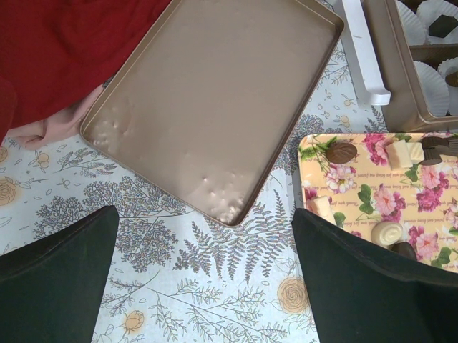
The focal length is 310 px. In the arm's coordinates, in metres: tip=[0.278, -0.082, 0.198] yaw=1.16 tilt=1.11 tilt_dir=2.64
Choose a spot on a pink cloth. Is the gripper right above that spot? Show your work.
Pink cloth: at (41, 132)
Going straight down, the gripper lands at: (177, 231)
Offset right in the picture ≈ -0.144 m
Offset up in the picture ≈ 0.099 m
Picture right, in the arm's axes = (cos(yaw), sin(yaw)) = (cos(1.16), sin(1.16)) = (0.399, 0.917)
Picture up, in the arm's axes = (-sin(yaw), cos(yaw)) = (-0.917, 0.399)
Move = offset right × picture right + offset up × picture up = -0.144 × (0.399, 0.917) + 0.099 × (-0.917, 0.399) = (-0.148, -0.093) m
New position = tip + move = (0.278, -0.082) + (-0.148, -0.093) = (0.130, -0.175) m
Distance to move = √((-0.148)² + (-0.093)²) = 0.175 m
Lined up (within 0.02 m)? 0.175 ≥ 0.02, so no
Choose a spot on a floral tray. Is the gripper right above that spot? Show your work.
Floral tray: at (423, 196)
Going straight down, the gripper lands at: (177, 231)
Offset right in the picture ≈ 0.311 m
Offset up in the picture ≈ 0.046 m
Picture right, in the arm's axes = (cos(yaw), sin(yaw)) = (cos(1.16), sin(1.16)) = (0.399, 0.917)
Picture up, in the arm's axes = (-sin(yaw), cos(yaw)) = (-0.917, 0.399)
Move = offset right × picture right + offset up × picture up = 0.311 × (0.399, 0.917) + 0.046 × (-0.917, 0.399) = (0.082, 0.304) m
New position = tip + move = (0.278, -0.082) + (0.082, 0.304) = (0.360, 0.222) m
Distance to move = √(0.082² + 0.304²) = 0.315 m
Lined up (within 0.02 m)? 0.315 ≥ 0.02, so no
